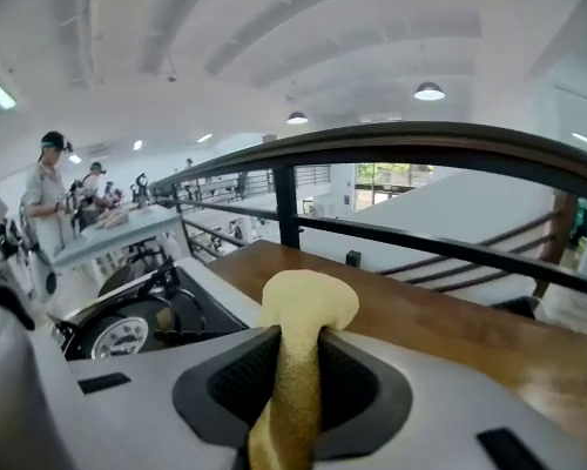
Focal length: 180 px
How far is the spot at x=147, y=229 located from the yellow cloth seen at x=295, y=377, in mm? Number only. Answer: 1109
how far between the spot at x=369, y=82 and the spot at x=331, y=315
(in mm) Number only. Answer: 5756
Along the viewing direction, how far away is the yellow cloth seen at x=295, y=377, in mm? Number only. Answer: 85
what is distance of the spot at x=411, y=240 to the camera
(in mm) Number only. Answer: 348
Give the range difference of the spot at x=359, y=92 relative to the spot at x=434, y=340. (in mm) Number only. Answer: 3898
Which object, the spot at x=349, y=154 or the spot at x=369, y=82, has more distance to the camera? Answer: spot at x=369, y=82
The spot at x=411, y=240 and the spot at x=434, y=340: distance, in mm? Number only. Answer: 229
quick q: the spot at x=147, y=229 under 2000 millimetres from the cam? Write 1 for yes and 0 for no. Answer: 1
